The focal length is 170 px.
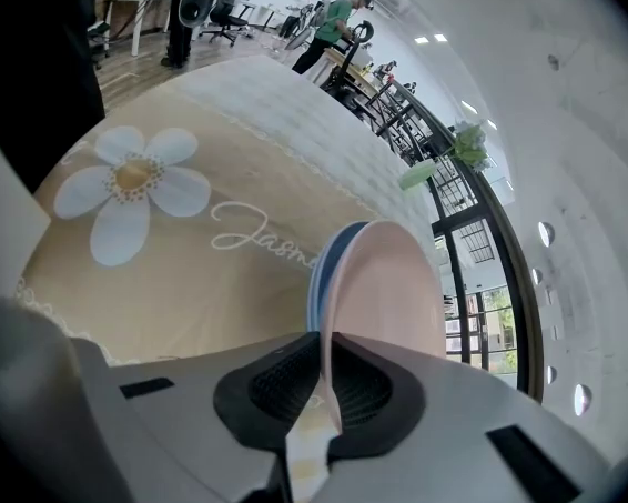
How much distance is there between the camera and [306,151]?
272 mm

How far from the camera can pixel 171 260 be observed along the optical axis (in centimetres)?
12.6

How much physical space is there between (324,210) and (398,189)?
13.64 inches

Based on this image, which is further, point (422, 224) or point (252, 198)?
point (422, 224)

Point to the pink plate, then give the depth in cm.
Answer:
[388, 290], 16.7 cm

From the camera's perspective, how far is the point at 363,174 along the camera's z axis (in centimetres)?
35.6

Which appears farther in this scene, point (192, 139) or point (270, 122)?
point (270, 122)

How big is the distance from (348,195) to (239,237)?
21.0 cm

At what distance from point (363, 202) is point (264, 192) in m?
0.198

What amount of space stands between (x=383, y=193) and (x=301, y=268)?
0.312 m

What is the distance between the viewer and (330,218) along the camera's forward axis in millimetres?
249

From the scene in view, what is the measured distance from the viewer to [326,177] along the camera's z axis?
27.8 centimetres

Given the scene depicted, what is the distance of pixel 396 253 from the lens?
186 millimetres

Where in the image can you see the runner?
(195, 267)

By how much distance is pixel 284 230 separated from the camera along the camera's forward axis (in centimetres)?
20.0

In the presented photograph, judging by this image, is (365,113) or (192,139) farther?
(365,113)

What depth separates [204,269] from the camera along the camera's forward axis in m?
0.140

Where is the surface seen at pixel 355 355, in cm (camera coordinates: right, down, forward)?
(2.1, 5.4, 7.7)

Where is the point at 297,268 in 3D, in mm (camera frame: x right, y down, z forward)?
(-19, 19, 194)

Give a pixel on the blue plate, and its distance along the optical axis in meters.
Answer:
(321,270), 0.154 meters
